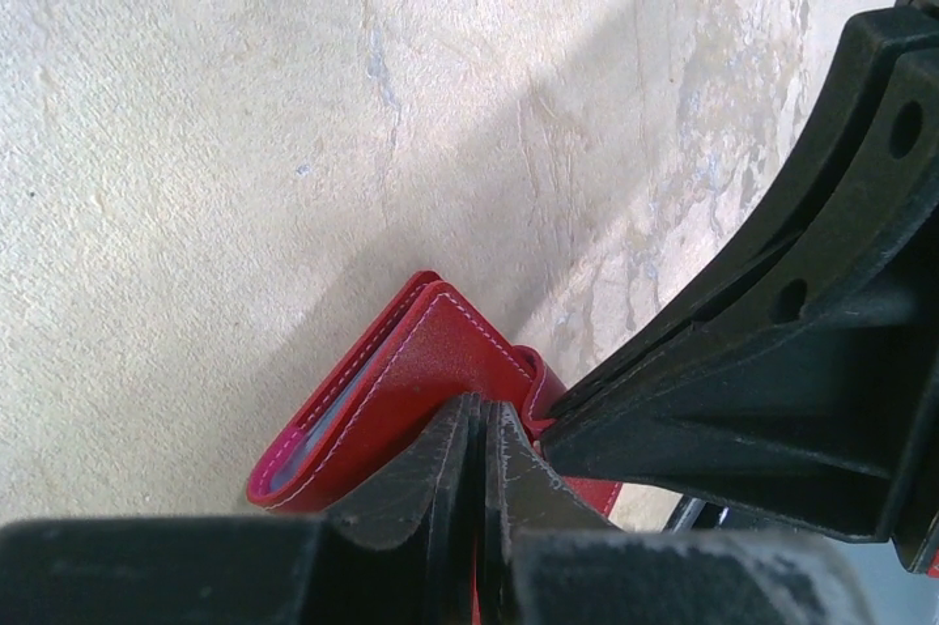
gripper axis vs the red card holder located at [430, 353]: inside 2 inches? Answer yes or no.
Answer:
Yes
